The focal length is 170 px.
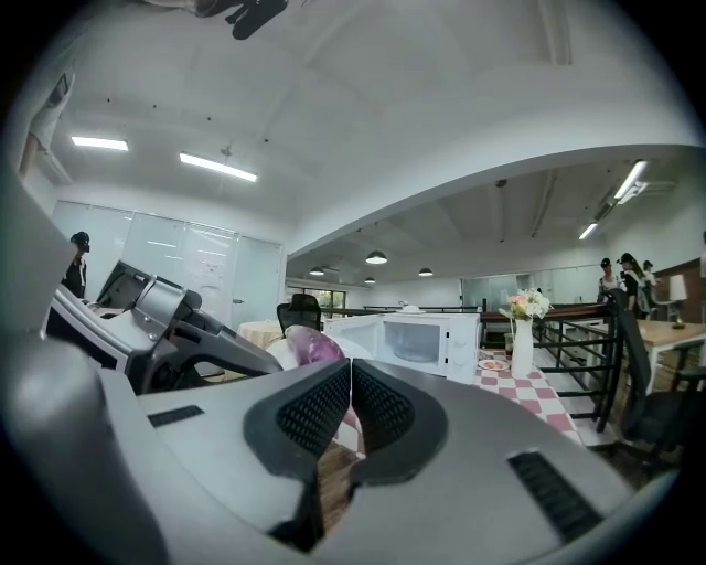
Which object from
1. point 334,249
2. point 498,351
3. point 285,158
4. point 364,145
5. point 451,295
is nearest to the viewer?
point 498,351

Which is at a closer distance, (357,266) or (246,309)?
(246,309)

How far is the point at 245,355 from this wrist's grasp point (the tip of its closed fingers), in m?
0.089

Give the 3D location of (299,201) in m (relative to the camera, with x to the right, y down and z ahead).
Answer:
(-1.356, -1.942, 3.778)

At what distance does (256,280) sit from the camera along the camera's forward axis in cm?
325.5

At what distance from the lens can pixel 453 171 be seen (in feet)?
4.137

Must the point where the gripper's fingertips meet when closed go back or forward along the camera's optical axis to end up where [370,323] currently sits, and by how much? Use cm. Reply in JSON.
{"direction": "forward", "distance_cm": 61.7}

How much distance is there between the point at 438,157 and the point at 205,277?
160.22 inches

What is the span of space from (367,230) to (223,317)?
4.143 meters

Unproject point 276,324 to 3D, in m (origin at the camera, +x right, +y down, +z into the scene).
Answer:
(-0.955, 0.548, 1.892)

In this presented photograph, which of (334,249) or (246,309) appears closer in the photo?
(246,309)

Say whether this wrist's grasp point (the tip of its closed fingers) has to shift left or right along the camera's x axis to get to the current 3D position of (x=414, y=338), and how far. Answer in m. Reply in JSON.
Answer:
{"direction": "right", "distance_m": 0.299}

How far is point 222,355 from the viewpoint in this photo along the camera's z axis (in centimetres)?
11.0

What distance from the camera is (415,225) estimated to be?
4.362m

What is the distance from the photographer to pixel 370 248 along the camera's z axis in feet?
18.946

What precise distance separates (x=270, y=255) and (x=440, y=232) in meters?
4.625

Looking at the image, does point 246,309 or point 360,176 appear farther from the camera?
point 246,309

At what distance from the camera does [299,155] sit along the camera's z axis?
8.357 ft

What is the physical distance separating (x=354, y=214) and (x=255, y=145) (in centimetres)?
232.6

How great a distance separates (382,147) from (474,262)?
4.548 meters

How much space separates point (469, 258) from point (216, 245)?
265.47 inches

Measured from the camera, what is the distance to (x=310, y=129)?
2.067 meters

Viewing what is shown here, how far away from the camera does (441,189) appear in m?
1.398

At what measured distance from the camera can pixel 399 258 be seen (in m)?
6.233

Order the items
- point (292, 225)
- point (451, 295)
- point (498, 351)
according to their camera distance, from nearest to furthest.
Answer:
point (498, 351) → point (292, 225) → point (451, 295)

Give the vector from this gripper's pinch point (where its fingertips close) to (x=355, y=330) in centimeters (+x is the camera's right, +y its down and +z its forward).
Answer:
(1.2, 14.2, 52.4)

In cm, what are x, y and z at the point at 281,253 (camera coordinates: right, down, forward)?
(-167.0, -61.8, 362.7)
